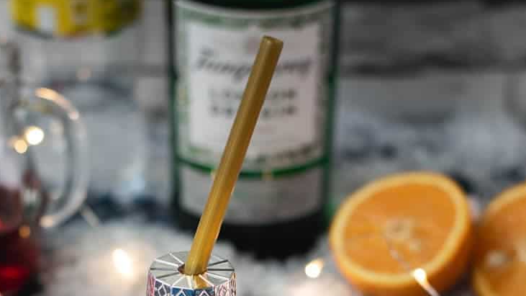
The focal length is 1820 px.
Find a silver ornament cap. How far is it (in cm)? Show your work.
Pixel: (191, 292)
Opposite edges: (147, 289), (236, 294)
Size in the image = sqrt((236 - 147)^2 + (294 - 289)^2) = 89 px
Real size ≈ 3.4 cm
Distance from the camera = focal length * real size / size in the image = 1820 * 3.4 / 89 = 69.5 cm
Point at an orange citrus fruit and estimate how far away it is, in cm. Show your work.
Pixel: (404, 235)
Opposite edges: (336, 261), (469, 209)
Size in the image = sqrt((469 - 336)^2 + (261 - 209)^2) = 143 px
Real size ≈ 7.5 cm
Distance from the camera = focal length * real size / size in the image = 1820 * 7.5 / 143 = 95.5 cm
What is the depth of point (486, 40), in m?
1.159
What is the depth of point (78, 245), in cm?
103.4
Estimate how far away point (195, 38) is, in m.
0.960
